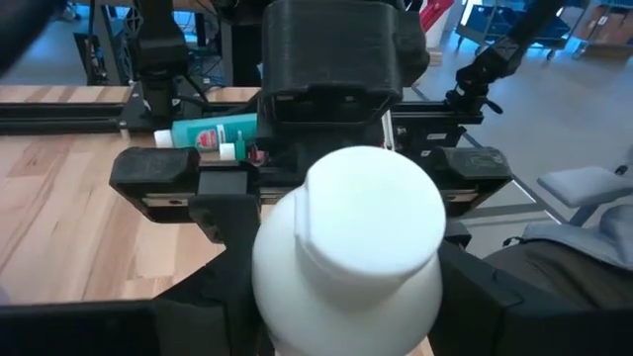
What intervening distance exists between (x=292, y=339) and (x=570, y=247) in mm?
765

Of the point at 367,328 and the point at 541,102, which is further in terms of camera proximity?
the point at 541,102

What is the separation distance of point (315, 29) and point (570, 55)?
6.754 meters

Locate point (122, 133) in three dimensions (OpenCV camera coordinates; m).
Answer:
(-0.313, -0.075, 0.506)

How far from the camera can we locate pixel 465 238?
41.1 centimetres

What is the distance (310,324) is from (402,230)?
0.030m

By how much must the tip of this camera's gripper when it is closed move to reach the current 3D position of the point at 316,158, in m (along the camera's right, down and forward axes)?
(-0.011, -0.029, 0.039)

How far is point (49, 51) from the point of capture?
2.716 m

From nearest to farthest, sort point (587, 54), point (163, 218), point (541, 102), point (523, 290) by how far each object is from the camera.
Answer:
point (523, 290) → point (163, 218) → point (541, 102) → point (587, 54)

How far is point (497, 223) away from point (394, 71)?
1954 millimetres

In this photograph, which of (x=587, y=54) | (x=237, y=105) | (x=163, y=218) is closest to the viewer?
(x=163, y=218)

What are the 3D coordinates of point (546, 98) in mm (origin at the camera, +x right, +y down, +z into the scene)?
(2505, -909, 3483)

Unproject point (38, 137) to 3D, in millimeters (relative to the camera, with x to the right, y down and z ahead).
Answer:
(-430, -66, 485)

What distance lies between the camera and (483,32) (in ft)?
13.982

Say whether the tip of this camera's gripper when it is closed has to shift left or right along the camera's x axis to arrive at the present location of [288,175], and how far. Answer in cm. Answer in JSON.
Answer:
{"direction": "left", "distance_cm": 2.5}

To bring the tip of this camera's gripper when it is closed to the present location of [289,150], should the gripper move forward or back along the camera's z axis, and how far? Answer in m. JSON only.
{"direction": "forward", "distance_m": 0.041}

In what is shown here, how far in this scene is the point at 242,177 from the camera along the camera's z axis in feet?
0.465

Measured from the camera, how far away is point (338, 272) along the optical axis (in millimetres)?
60

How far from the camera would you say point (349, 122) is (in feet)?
0.462

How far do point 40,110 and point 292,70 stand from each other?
60.9 cm

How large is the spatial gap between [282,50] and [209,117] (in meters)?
0.474

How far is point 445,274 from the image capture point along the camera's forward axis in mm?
80

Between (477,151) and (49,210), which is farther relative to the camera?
(49,210)

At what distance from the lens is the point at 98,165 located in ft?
1.474

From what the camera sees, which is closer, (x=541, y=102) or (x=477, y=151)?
(x=477, y=151)

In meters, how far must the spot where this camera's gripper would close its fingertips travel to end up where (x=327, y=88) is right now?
0.052

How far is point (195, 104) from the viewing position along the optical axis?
1.816 feet
